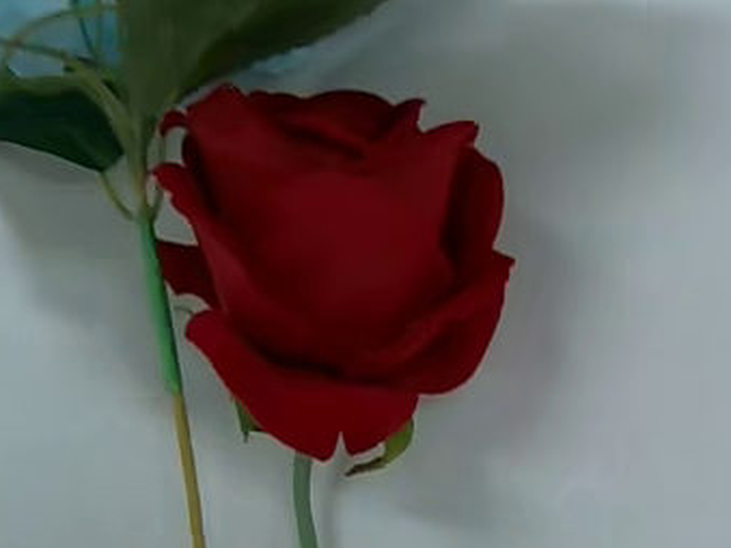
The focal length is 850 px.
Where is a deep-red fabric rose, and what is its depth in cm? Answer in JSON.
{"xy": [328, 268], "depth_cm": 17.4}
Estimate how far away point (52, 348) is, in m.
0.270
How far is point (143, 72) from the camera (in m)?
0.192
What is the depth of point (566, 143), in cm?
21.9
